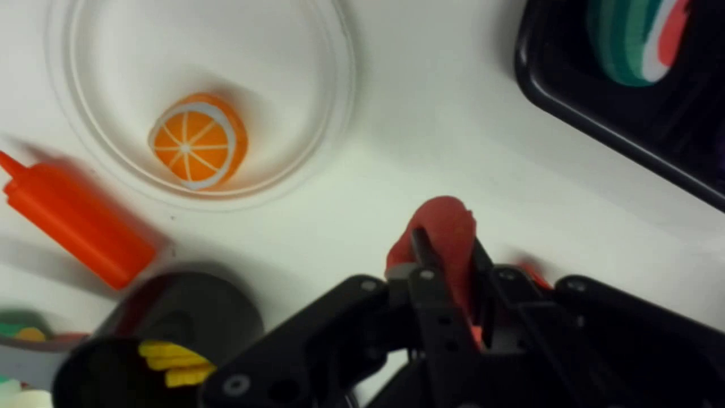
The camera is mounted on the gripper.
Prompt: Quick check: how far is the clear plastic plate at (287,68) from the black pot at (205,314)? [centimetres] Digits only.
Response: 17.3

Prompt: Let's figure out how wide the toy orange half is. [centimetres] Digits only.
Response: 4.9

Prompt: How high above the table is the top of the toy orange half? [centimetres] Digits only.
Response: 5.1

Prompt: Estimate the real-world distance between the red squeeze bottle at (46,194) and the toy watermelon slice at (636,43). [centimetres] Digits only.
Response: 35.9

